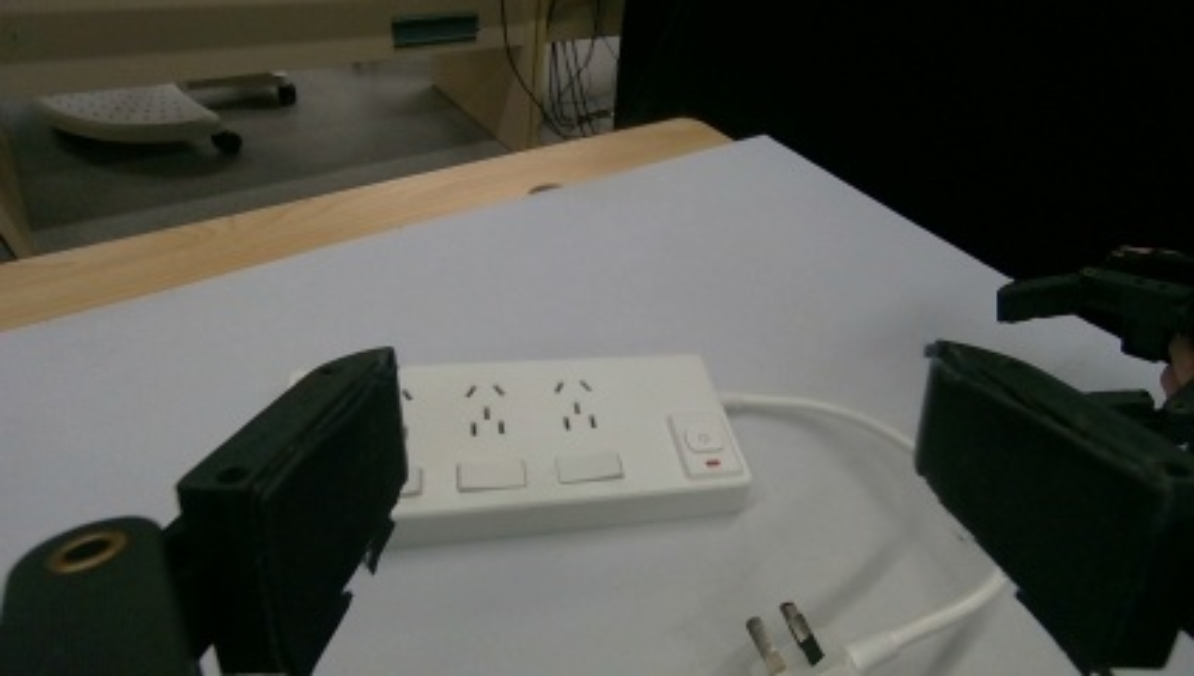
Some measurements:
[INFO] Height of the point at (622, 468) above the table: 25 millimeters
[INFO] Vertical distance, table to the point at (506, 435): 25 millimeters
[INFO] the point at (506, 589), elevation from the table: 0 millimeters
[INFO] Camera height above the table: 257 millimeters
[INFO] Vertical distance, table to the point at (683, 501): 16 millimeters
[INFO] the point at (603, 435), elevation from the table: 25 millimeters
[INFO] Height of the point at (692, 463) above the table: 27 millimeters
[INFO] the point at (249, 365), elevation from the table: 0 millimeters
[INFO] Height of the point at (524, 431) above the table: 25 millimeters
